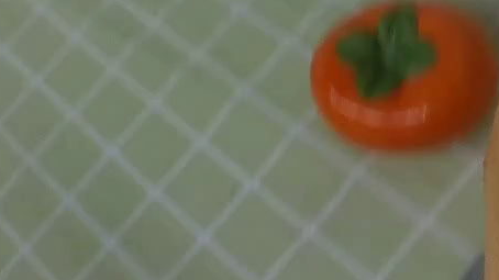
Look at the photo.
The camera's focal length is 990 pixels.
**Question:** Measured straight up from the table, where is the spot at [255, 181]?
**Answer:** 0.0 inches

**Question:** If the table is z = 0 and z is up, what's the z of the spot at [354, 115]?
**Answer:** 1.8 inches

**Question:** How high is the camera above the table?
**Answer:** 16.8 inches

